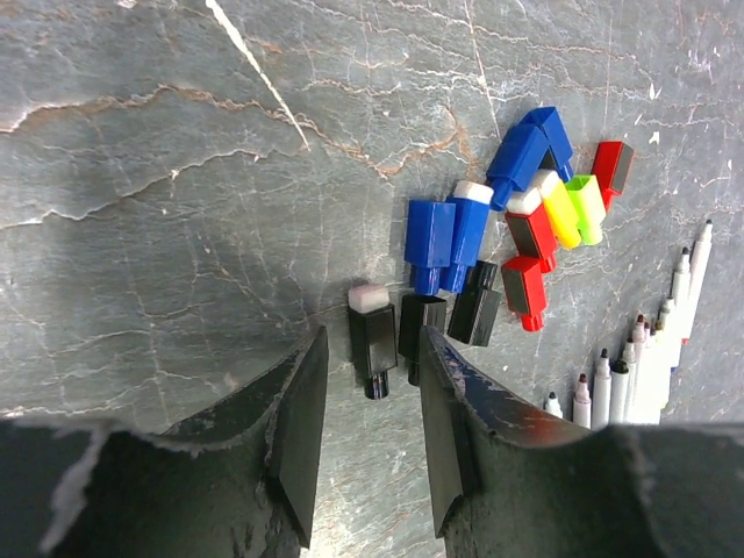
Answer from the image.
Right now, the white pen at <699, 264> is 10.4 inches from the gripper tips.
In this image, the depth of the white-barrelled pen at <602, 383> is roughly 10.2 inches.
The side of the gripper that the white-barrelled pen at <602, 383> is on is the right.
